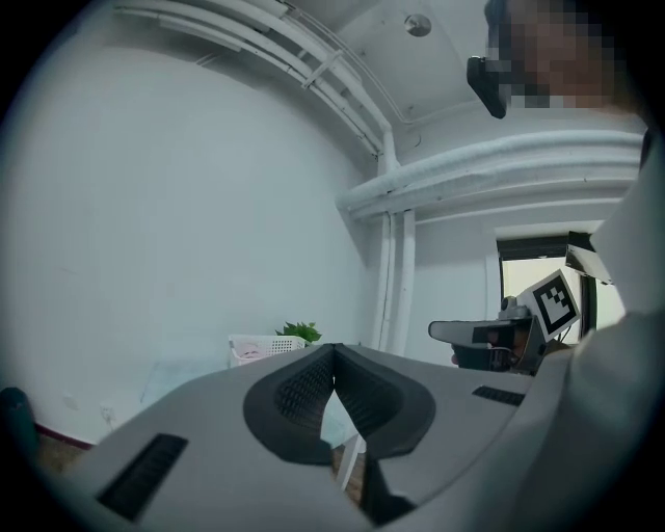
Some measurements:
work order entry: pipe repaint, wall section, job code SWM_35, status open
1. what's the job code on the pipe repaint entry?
it's SWM_35
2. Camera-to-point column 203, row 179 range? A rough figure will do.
612 mm
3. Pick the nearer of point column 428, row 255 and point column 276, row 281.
Point column 276, row 281
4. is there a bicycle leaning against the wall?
no, there's no bicycle in view.
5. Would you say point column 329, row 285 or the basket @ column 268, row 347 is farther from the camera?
Point column 329, row 285
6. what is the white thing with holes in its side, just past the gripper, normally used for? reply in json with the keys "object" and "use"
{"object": "basket", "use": "holding and carrying small items"}
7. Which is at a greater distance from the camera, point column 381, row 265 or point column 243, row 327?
Point column 381, row 265
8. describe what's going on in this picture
it's a fisheye view of a plain white room, with a gripper's dark ridged jaws in the foreground. thick white pipes run along the upper part of the walls, and some green leaves show beyond the gripper. on the right, a person in white is partly in view near another device with a black and white square marker.
